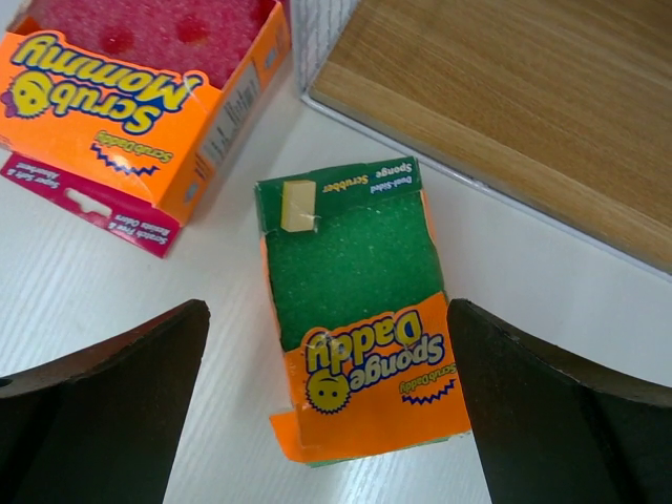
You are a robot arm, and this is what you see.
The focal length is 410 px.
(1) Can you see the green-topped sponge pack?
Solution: yes
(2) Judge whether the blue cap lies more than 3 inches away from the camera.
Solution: I can't answer that: there isn't a blue cap in the photo.
